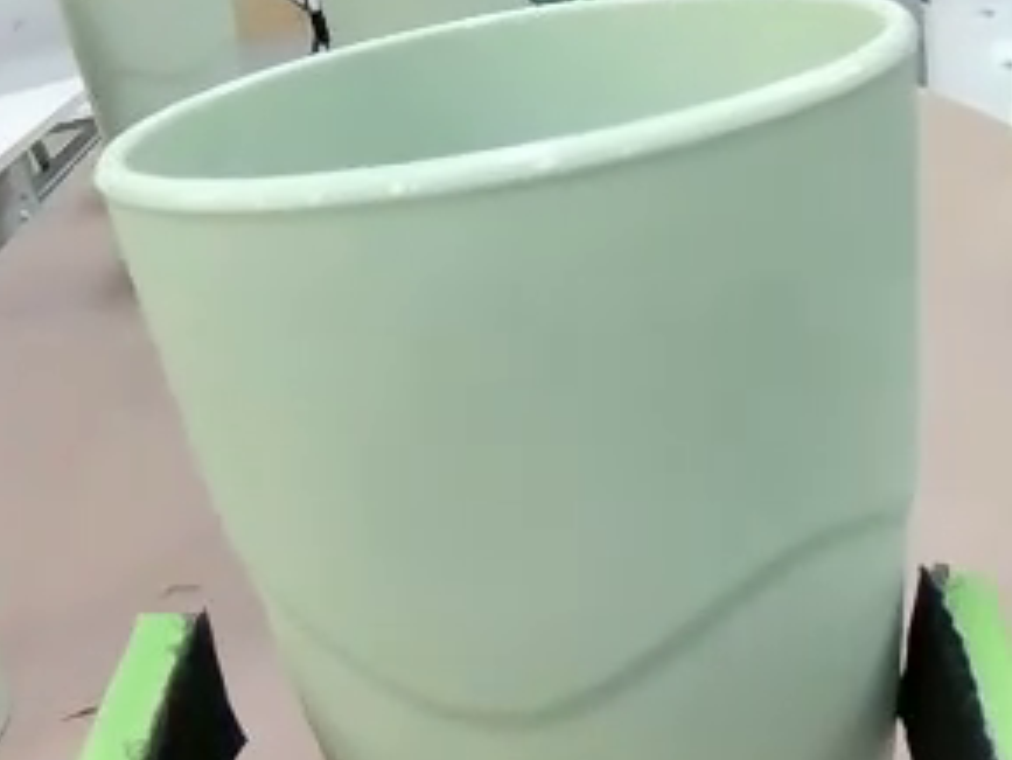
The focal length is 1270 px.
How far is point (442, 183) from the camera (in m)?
0.093
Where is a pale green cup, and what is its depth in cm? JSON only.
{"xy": [562, 457], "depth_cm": 10.1}
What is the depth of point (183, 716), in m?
0.123
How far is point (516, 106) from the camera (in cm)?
17.3
